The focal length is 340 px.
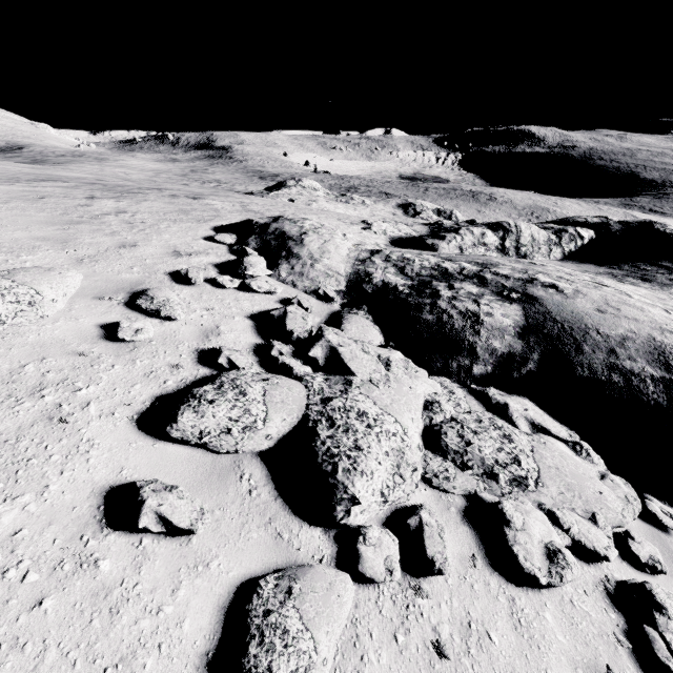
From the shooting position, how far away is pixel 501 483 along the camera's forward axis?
4.46 metres

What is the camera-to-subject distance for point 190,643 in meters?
2.37

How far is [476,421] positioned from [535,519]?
154 centimetres

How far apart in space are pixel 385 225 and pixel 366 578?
21868 millimetres

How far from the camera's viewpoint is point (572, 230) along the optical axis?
20.2 meters

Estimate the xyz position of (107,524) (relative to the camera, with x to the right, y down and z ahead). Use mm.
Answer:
(-1938, 1591, 2852)

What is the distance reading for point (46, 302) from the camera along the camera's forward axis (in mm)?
4934

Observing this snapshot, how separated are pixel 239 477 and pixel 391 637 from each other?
195cm

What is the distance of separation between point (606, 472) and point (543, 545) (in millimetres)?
2518

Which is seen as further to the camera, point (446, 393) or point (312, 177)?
point (312, 177)

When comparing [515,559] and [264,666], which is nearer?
[264,666]

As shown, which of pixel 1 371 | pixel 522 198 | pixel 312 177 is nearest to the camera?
pixel 1 371

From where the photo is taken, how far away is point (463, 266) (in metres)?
9.73

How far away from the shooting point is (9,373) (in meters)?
3.86

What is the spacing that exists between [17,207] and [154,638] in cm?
1093

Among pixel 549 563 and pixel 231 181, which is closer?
pixel 549 563

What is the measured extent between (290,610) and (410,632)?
1.10m

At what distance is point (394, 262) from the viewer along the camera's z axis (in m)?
9.88

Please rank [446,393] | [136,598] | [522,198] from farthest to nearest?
[522,198]
[446,393]
[136,598]

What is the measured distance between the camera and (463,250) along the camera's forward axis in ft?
58.7

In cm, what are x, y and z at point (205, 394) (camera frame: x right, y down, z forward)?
(-157, 70, 405)

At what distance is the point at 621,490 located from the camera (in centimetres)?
506

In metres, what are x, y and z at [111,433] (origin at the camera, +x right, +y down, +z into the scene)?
(-2.39, 1.04, 3.58)
